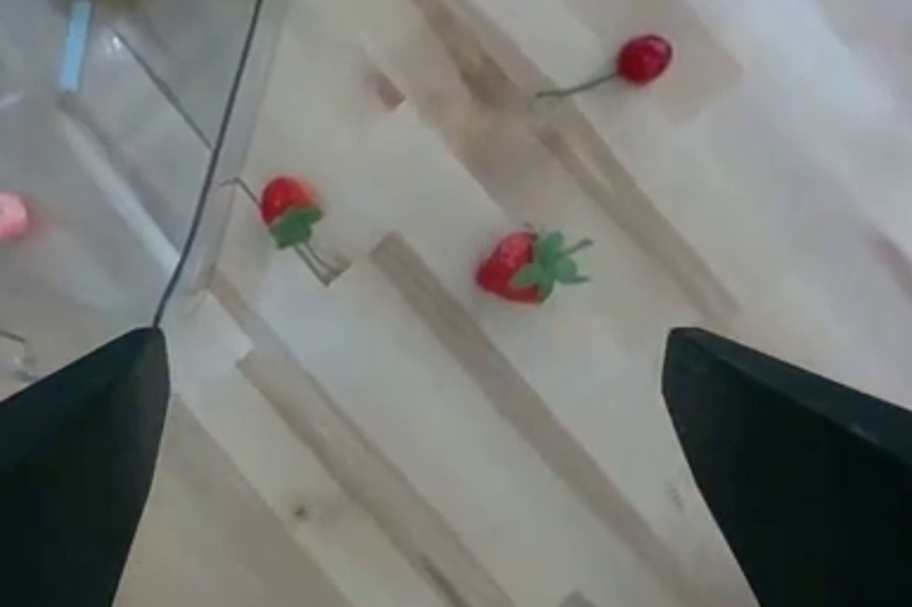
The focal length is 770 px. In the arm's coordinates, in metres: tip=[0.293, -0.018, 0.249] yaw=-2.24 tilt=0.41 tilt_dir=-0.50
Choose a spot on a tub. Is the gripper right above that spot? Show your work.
Tub: pixel (214, 88)
Where the gripper would land: (430, 294)
Gap right in the image ≈ -0.104 m
Gap up in the image ≈ 0.099 m
Image right, in the arm's axes = (cos(yaw), sin(yaw)) = (cos(-2.24), sin(-2.24)) = (-0.620, -0.784)
Image up, in the arm's axes = (-sin(yaw), cos(yaw)) = (0.784, -0.620)
Move = gap right × image right + gap up × image up = -0.104 × (-0.620, -0.784) + 0.099 × (0.784, -0.620) = (0.142, 0.020) m
Target = tip + move = (0.293, -0.018) + (0.142, 0.020) = (0.435, 0.002) m
Distance to move = √(0.142² + 0.020²) = 0.143 m
Lined up (within 0.02 m)? 0.143 ≥ 0.02, so no
